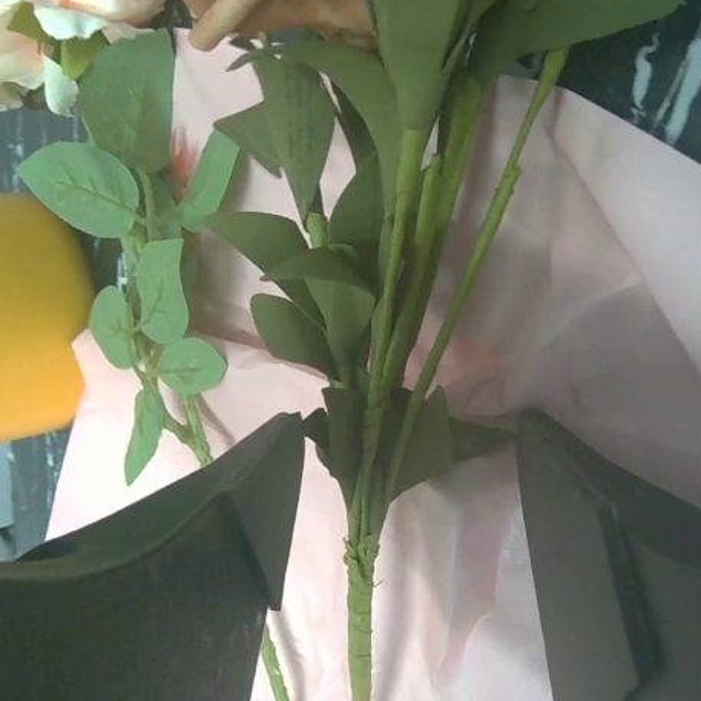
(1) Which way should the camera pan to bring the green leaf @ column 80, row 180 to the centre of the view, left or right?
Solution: left
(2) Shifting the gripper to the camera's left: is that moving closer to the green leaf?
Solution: yes
